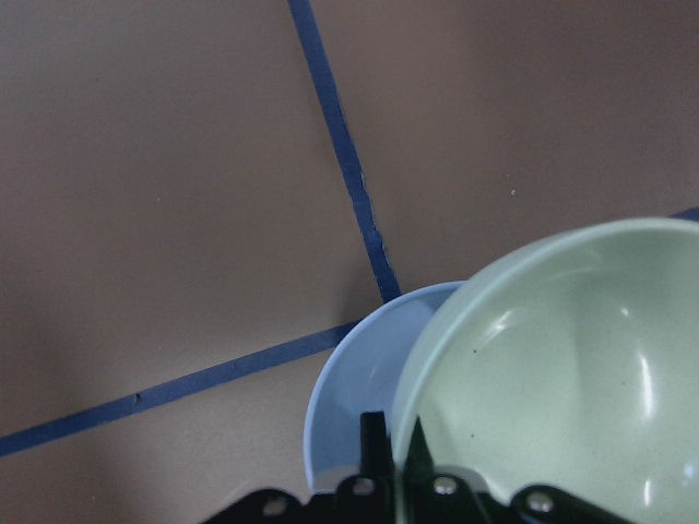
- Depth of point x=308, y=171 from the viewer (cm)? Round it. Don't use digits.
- Twenty-five centimetres
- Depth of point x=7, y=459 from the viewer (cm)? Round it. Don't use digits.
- Twenty-six centimetres
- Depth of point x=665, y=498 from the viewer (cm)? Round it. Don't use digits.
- Seventeen centimetres
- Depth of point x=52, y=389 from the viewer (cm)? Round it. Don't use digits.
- Twenty-six centimetres
